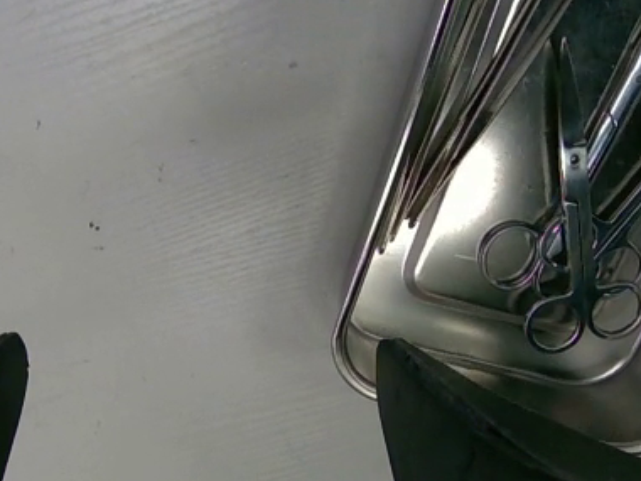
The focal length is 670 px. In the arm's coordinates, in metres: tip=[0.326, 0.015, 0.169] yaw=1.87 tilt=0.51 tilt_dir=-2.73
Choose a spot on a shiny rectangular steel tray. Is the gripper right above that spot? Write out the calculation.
Shiny rectangular steel tray: at (635, 392)
Spot straight below the gripper: (240, 185)
Offset right in the picture ≈ 0.182 m
Offset up in the picture ≈ -0.088 m
Picture right, in the arm's axes = (cos(yaw), sin(yaw)) = (cos(1.87), sin(1.87)) = (-0.295, 0.956)
Picture up, in the arm's axes = (-sin(yaw), cos(yaw)) = (-0.956, -0.295)
Move = offset right × picture right + offset up × picture up = 0.182 × (-0.295, 0.956) + (-0.088) × (-0.956, -0.295) = (0.030, 0.200) m
Target = tip + move = (0.326, 0.015) + (0.030, 0.200) = (0.356, 0.215) m
Distance to move = √(0.030² + 0.200²) = 0.202 m
Lined up (within 0.02 m)? 0.202 ≥ 0.02, so no
